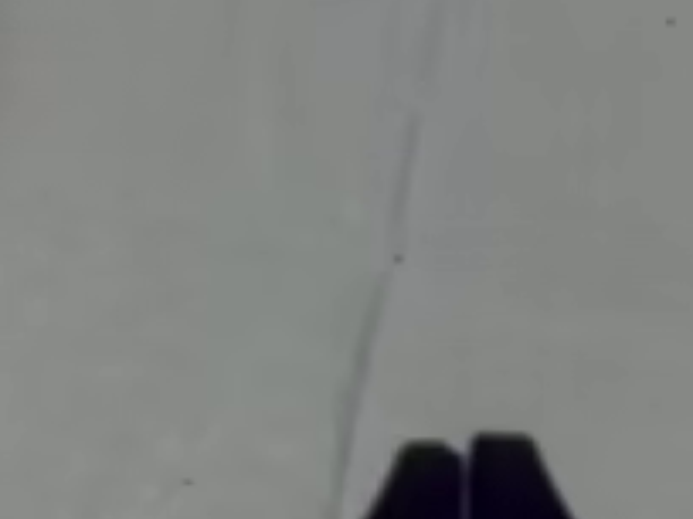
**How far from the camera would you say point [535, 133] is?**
38.2cm

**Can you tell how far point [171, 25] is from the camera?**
39.2cm

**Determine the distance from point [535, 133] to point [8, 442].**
17.7cm

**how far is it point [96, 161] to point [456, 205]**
9.9cm

